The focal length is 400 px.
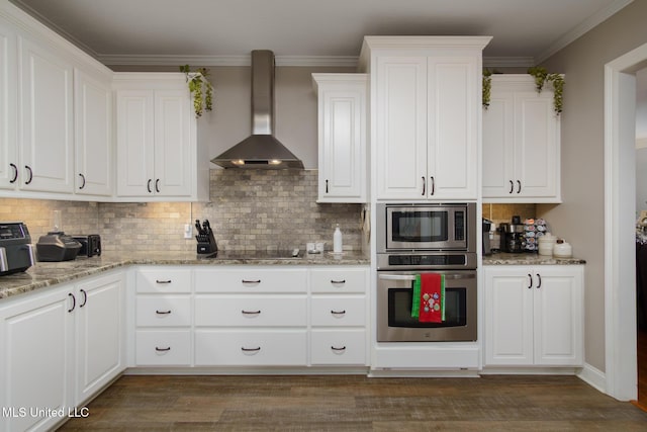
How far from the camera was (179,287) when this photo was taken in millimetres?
3043

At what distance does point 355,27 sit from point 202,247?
2.14m

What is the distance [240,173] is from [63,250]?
1.52m

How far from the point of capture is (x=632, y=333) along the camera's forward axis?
2732 millimetres

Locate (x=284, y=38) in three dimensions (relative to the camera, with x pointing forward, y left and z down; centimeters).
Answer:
(331, 32, -145)

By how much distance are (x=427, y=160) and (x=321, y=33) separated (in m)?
1.31

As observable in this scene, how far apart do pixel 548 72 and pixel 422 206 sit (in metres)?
1.77

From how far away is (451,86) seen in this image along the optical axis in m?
3.00

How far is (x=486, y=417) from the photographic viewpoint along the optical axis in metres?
2.50

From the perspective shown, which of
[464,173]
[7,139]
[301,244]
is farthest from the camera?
[301,244]

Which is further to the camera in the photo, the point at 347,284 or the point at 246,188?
the point at 246,188

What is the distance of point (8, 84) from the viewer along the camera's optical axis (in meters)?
2.23

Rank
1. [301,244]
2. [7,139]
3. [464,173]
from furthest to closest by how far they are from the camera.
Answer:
[301,244], [464,173], [7,139]

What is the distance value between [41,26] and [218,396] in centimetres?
259

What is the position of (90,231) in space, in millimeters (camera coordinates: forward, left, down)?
(3605, 2081, 135)

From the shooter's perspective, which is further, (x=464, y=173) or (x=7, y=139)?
(x=464, y=173)

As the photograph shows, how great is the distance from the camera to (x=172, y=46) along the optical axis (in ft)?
11.3

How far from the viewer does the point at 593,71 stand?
9.61 feet

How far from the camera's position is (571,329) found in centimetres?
303

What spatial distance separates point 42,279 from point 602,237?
351cm

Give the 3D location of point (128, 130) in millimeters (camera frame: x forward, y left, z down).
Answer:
(3350, 1615, -713)

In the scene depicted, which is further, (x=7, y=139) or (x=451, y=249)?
(x=451, y=249)

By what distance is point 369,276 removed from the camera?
303 cm
